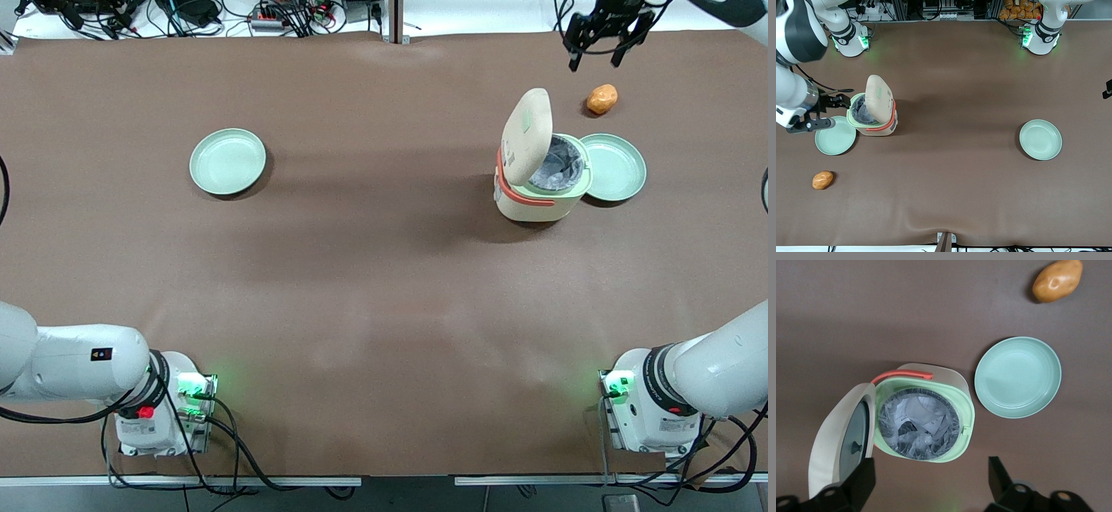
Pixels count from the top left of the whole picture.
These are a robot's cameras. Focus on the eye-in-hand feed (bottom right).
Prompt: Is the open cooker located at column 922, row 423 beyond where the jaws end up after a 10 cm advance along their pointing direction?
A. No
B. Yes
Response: B.

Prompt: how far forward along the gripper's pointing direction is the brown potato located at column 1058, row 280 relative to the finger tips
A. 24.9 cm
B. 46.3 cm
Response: A.

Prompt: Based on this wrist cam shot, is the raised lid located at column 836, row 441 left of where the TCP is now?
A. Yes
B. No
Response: A.

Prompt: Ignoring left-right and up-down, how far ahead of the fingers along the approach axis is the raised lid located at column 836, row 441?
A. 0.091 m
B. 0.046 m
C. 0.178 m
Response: B.

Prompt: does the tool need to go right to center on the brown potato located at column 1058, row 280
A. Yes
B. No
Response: A.

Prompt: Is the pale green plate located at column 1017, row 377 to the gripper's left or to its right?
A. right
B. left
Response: A.

